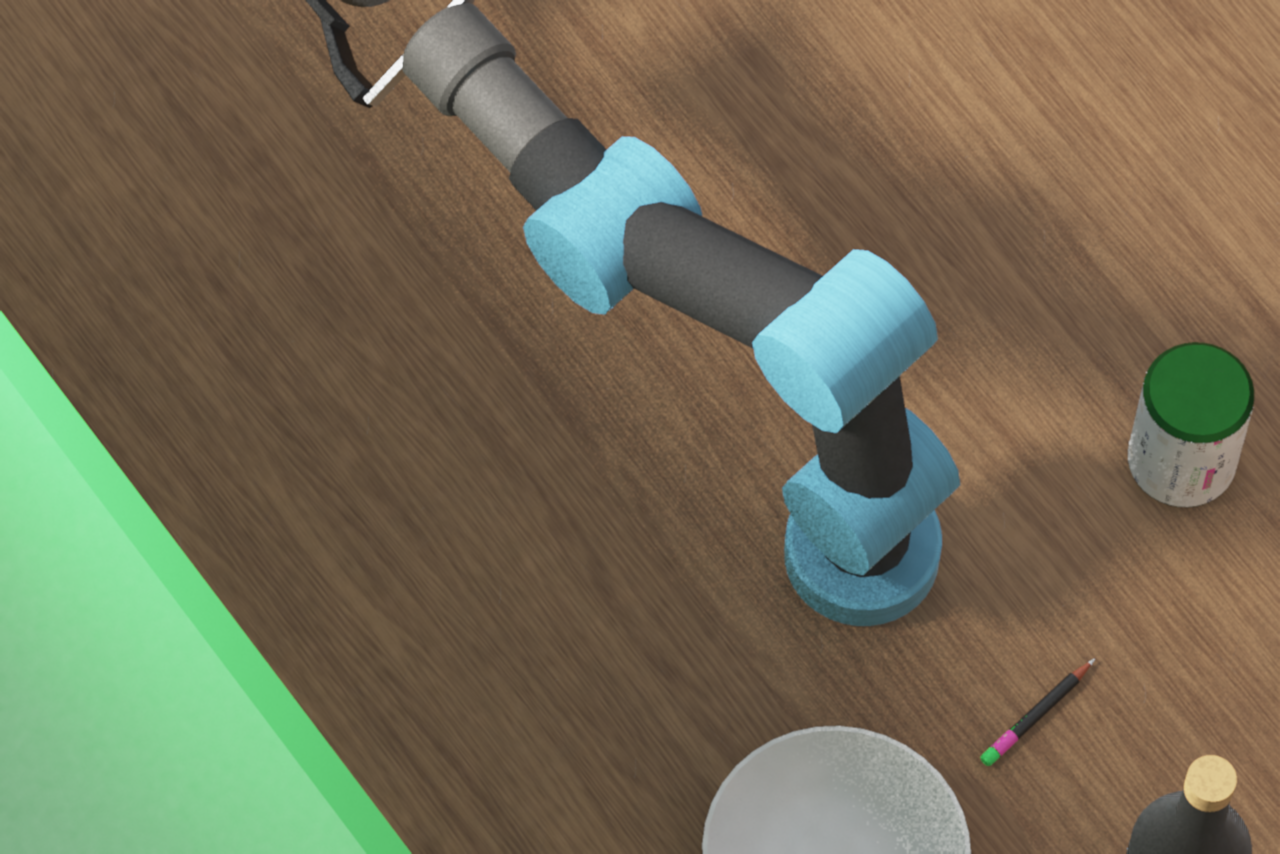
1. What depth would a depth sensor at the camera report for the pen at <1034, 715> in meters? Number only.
3.87
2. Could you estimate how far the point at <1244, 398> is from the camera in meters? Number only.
3.86
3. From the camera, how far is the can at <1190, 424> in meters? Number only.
3.85
